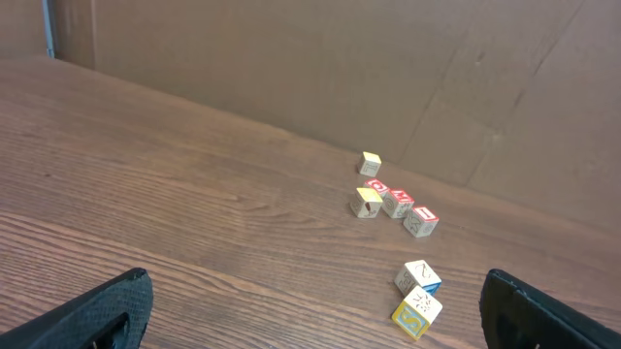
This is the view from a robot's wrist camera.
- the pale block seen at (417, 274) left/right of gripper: right
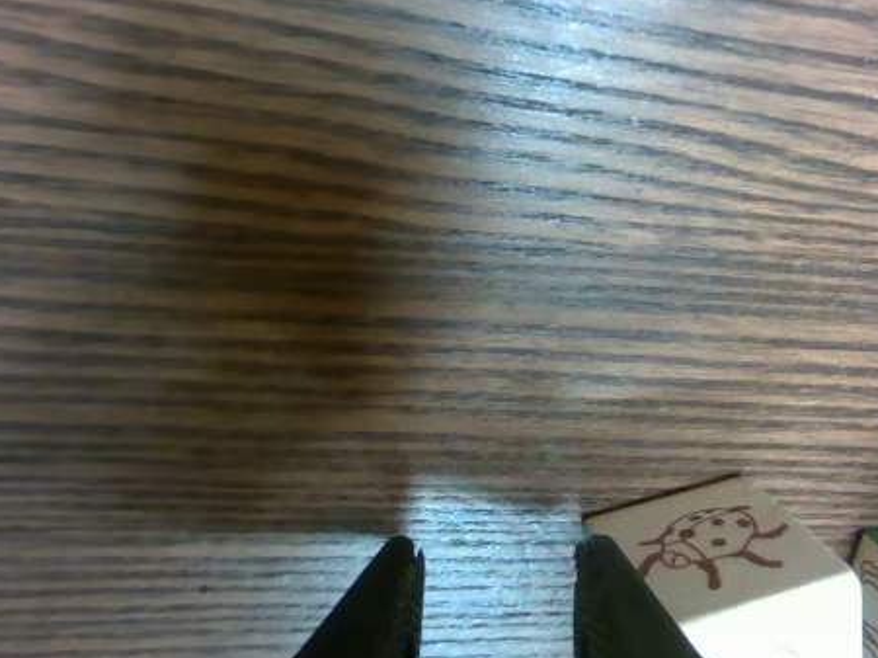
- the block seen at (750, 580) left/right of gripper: right
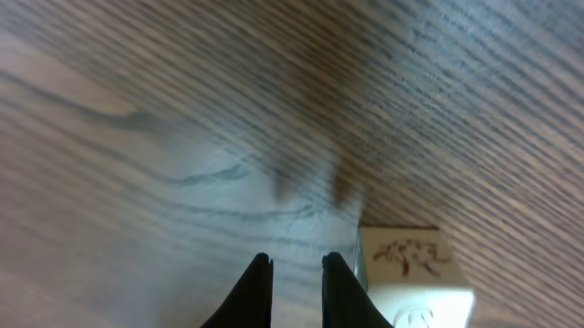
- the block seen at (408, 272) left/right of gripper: right
